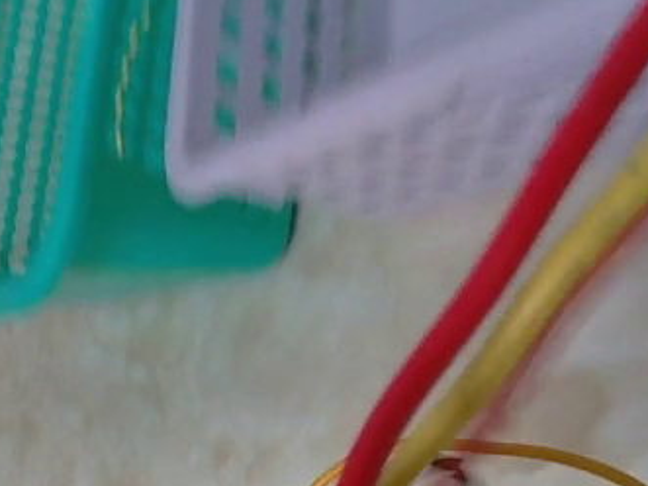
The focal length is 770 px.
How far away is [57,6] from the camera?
1.521 ft

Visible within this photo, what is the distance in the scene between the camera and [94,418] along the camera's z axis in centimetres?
38.8

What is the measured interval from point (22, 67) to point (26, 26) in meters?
0.025

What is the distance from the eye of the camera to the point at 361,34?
0.911ft

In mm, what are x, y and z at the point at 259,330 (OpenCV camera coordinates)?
(-26, 35, 303)

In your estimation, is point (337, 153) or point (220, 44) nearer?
point (337, 153)

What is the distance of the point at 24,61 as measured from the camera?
447 millimetres

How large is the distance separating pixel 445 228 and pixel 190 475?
6.11 inches

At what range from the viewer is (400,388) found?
6.0 centimetres

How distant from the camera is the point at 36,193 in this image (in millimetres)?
437

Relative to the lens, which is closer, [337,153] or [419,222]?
[337,153]

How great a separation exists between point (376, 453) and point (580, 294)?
6.24 inches

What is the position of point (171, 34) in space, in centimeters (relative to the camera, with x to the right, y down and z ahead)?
(-4.8, -6.4, 24.8)

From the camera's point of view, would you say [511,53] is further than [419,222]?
No

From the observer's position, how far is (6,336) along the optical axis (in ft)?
1.663

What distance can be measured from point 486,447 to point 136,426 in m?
0.199

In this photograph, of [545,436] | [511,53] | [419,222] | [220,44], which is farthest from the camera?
[419,222]

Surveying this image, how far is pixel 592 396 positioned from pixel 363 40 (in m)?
0.147

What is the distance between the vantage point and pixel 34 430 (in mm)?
441

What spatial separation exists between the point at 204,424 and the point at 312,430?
68mm

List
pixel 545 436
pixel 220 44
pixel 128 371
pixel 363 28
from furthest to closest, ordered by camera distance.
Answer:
pixel 128 371, pixel 363 28, pixel 220 44, pixel 545 436

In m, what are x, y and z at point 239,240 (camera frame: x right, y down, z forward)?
(-0.030, -0.001, 0.276)

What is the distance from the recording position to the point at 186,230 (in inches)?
9.96
